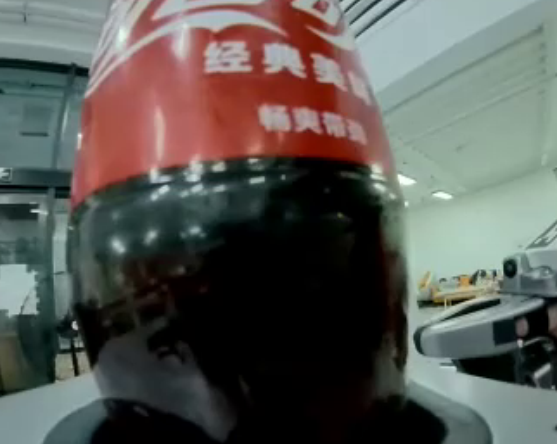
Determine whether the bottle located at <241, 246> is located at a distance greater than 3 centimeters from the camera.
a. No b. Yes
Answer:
b
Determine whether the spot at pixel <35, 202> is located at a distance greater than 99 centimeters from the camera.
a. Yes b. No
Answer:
a
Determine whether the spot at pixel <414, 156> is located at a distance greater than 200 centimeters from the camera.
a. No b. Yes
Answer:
b
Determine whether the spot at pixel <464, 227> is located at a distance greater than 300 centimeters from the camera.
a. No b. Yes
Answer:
b
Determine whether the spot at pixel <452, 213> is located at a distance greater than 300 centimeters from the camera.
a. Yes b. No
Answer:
a
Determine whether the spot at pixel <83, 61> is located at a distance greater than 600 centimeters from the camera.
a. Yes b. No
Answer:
b
